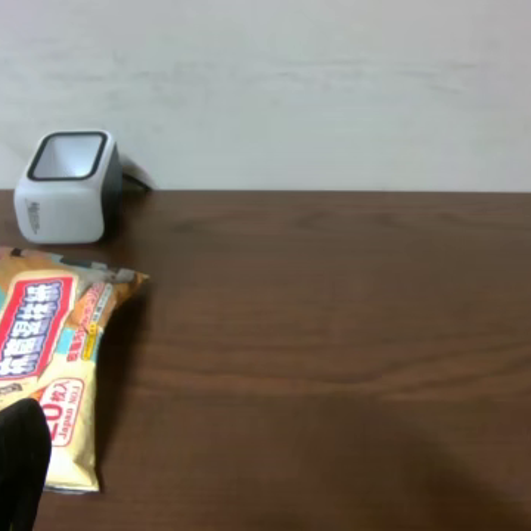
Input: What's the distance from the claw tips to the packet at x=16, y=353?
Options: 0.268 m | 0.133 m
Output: 0.268 m
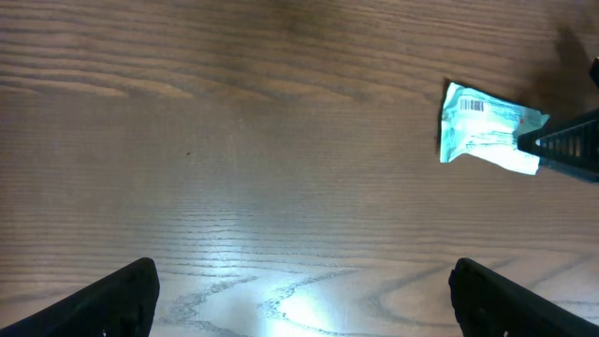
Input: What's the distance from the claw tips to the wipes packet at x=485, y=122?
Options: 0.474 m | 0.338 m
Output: 0.338 m
